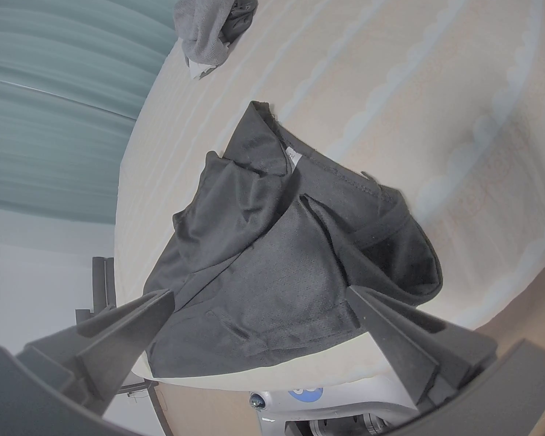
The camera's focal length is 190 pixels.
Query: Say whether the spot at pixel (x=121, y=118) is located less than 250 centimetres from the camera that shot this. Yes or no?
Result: yes
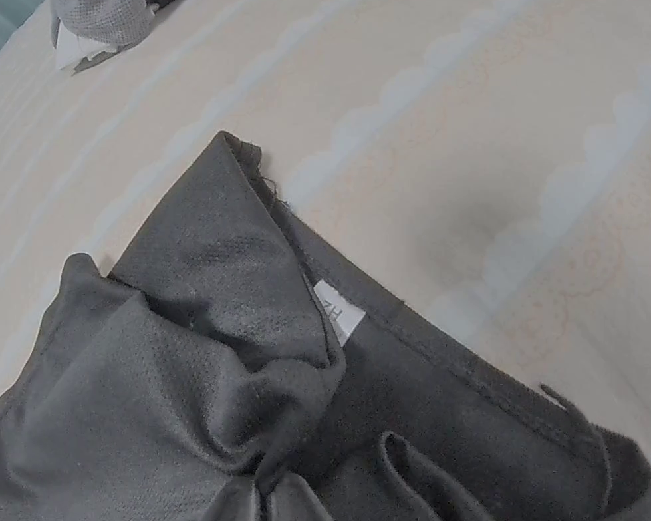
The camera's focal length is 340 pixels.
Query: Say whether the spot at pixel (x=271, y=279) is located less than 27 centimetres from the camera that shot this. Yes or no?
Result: yes
